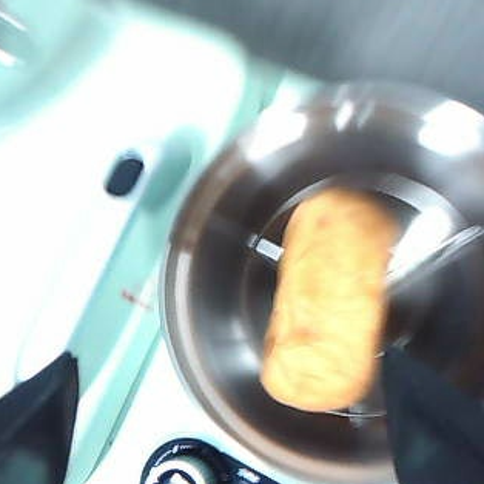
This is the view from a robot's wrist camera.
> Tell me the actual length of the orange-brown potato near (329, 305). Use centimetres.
I'd guess 9.0 cm.
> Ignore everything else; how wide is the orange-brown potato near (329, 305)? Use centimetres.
4.3 cm, roughly.
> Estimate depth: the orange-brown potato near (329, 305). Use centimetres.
Depth: 26.8 cm.
